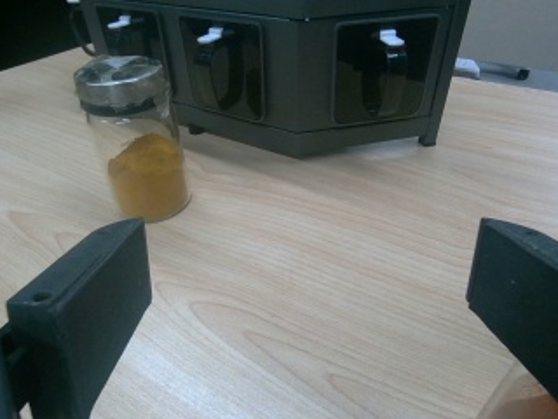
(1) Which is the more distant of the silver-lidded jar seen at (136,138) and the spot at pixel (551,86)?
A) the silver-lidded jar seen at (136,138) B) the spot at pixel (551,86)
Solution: B
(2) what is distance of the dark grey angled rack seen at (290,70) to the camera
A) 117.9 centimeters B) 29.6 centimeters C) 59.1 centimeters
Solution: B
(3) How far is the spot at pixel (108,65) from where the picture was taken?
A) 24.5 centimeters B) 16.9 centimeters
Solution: A
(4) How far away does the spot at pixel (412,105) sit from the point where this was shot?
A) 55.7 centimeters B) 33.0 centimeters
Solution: B
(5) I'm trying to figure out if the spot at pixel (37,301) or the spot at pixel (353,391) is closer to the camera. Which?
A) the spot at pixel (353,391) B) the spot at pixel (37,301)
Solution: B
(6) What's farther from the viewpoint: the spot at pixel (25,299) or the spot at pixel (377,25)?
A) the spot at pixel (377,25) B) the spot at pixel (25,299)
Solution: A
